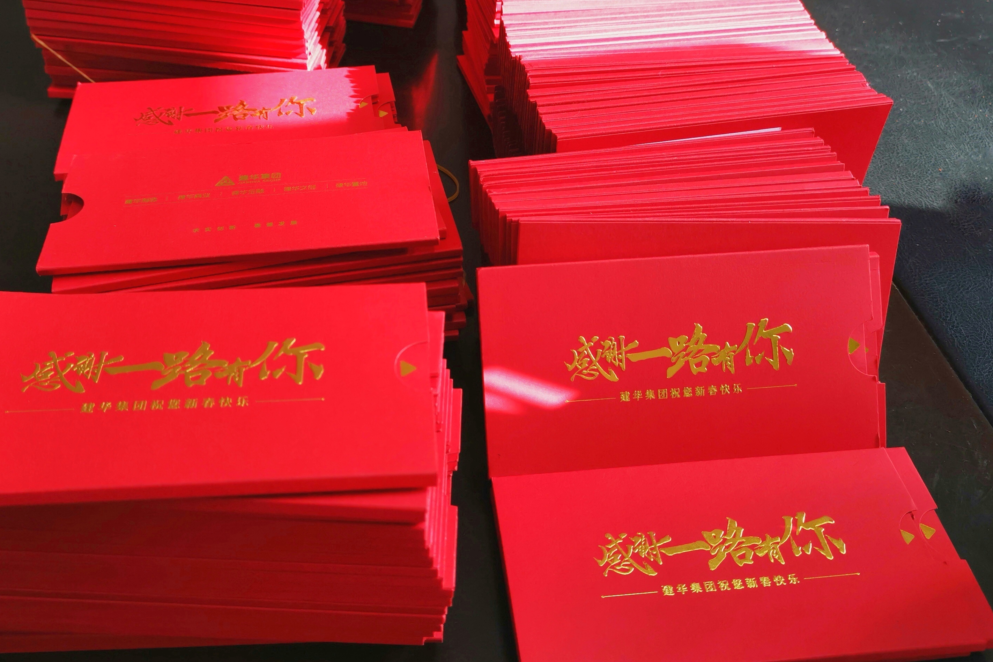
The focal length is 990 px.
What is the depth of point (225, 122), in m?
0.562
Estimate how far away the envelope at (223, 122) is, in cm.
56.5
